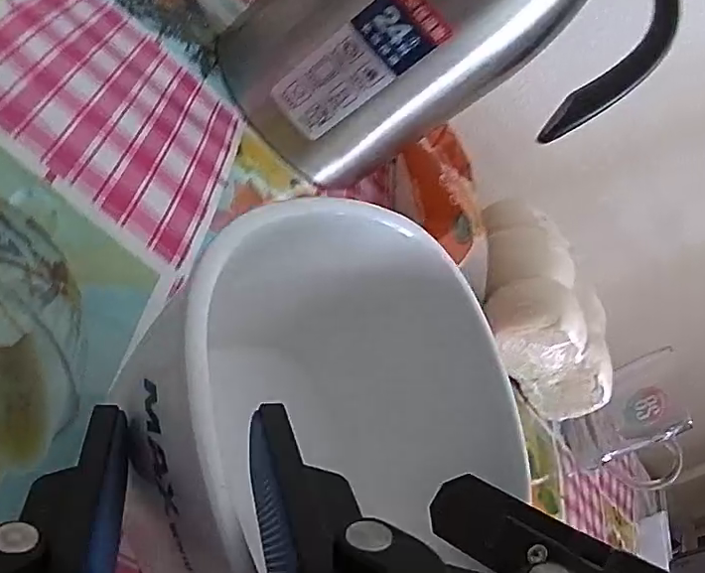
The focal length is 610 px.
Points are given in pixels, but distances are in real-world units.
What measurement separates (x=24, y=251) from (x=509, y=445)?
162mm

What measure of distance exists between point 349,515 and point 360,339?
9.4 cm

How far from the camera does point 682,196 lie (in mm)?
532

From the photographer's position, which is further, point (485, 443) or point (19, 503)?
point (485, 443)

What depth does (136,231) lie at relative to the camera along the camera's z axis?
218 mm

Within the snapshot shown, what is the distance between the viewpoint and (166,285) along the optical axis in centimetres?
21.9

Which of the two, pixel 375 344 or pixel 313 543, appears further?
pixel 375 344

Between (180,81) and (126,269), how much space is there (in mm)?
128

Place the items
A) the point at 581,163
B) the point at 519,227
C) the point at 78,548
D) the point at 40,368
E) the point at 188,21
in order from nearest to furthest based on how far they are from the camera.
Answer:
the point at 78,548
the point at 40,368
the point at 188,21
the point at 519,227
the point at 581,163

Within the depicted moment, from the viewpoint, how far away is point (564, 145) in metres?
0.51

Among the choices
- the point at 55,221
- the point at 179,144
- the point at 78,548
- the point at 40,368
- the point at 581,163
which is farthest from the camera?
the point at 581,163

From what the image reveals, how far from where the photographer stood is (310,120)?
1.031ft

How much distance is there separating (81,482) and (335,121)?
0.26 m

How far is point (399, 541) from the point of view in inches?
3.15

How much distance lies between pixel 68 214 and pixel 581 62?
0.42 m

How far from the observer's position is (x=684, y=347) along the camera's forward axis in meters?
0.67

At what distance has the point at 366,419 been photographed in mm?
183

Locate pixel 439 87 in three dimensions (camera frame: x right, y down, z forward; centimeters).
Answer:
(4.9, -10.1, 30.5)

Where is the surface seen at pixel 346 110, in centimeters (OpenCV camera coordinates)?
(-0.1, -9.0, 30.9)

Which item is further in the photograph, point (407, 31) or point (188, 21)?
point (188, 21)

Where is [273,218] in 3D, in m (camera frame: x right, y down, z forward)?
(-0.017, -0.015, 0.132)

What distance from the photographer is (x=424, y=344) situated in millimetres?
178

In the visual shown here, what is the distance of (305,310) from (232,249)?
5.6 centimetres
